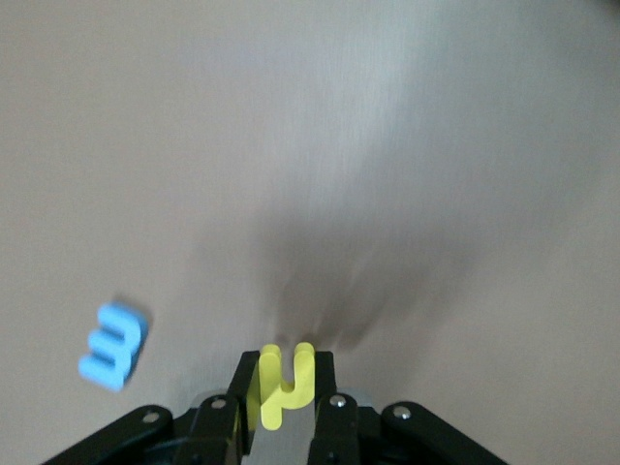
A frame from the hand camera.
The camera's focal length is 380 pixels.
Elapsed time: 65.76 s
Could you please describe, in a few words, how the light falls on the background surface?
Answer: Soft glare with blurry shadows
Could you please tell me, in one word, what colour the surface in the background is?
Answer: Grey
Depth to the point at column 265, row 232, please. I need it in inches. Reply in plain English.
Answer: From where the picture was taken, the point at column 265, row 232 is about 7.0 inches away.
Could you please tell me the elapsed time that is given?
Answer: 65.76 s
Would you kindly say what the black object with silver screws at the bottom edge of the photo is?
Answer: A robot gripper
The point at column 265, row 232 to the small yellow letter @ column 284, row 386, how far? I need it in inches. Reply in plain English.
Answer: The distance of the point at column 265, row 232 from the small yellow letter @ column 284, row 386 is about 2.7 inches.
